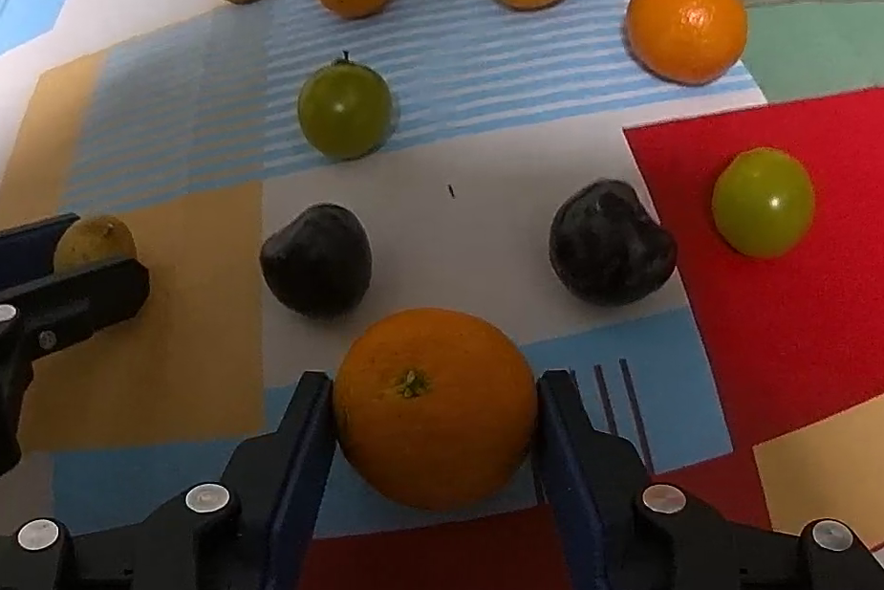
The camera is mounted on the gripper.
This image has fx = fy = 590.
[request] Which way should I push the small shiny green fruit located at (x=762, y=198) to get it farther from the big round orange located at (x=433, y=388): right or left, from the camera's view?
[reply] right
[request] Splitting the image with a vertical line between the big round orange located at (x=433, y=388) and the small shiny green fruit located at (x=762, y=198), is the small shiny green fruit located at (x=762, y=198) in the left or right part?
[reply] right
